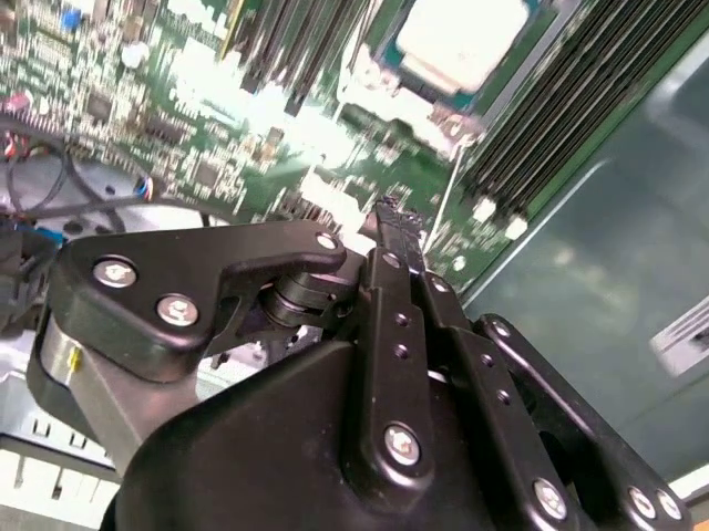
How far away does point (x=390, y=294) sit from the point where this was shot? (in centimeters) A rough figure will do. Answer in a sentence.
Point (x=390, y=294) sits about 10 centimetres away.
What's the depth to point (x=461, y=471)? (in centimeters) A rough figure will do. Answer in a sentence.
Point (x=461, y=471) sits about 7 centimetres away.
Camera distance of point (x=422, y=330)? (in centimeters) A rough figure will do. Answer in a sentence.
Point (x=422, y=330) sits about 9 centimetres away.
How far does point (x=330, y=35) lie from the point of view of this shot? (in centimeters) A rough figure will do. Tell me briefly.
19 centimetres from the camera.
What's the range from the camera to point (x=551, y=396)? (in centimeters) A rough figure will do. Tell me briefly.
Approximately 10 centimetres.
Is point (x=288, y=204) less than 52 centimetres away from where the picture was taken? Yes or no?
Yes
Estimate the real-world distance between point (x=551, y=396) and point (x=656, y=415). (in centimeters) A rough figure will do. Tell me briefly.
Approximately 6 centimetres.
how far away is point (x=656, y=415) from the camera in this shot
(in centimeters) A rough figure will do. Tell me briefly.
Maybe 13 centimetres.
